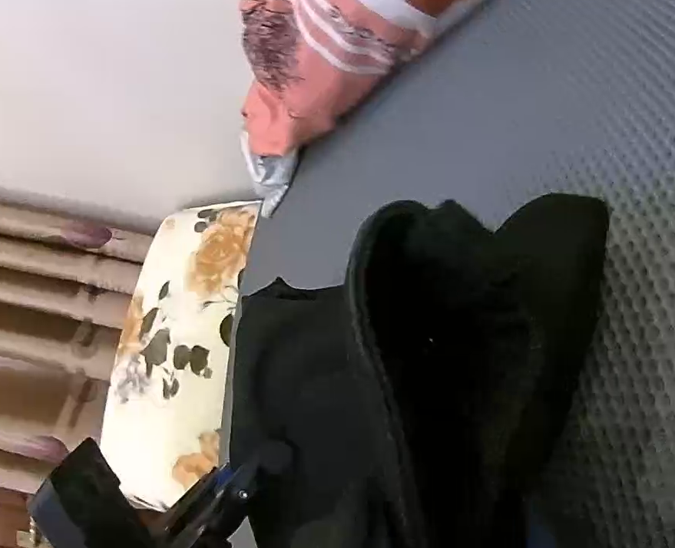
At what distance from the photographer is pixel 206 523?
22.1cm

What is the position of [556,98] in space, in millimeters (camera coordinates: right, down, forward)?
(99, -89, 201)

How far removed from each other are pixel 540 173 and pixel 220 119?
69.3 cm

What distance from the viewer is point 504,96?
0.242m

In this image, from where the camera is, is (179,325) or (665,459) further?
(179,325)

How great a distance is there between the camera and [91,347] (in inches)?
42.04

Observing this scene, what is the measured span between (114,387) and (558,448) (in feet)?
3.059

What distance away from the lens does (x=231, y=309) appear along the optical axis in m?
0.810

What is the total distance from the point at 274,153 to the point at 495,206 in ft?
1.351

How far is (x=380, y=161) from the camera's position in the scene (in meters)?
0.379

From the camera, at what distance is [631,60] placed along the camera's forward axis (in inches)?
6.32

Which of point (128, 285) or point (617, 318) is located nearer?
point (617, 318)

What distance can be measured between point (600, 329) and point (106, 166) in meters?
1.044

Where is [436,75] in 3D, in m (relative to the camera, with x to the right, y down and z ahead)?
(0.066, -0.152, 0.330)

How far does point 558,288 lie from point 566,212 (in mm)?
35

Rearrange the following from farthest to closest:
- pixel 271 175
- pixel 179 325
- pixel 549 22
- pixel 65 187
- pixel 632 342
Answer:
pixel 65 187 → pixel 179 325 → pixel 271 175 → pixel 549 22 → pixel 632 342

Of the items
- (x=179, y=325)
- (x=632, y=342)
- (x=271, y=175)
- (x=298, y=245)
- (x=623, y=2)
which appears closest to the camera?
(x=632, y=342)

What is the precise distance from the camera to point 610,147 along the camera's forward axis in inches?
6.38

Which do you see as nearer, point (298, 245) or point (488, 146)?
point (488, 146)

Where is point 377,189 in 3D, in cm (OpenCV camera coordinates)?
(2.9, -6.6, 36.7)

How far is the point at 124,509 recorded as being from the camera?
0.261 metres

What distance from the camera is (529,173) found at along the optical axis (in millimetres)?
206

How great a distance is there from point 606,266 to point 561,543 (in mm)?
111
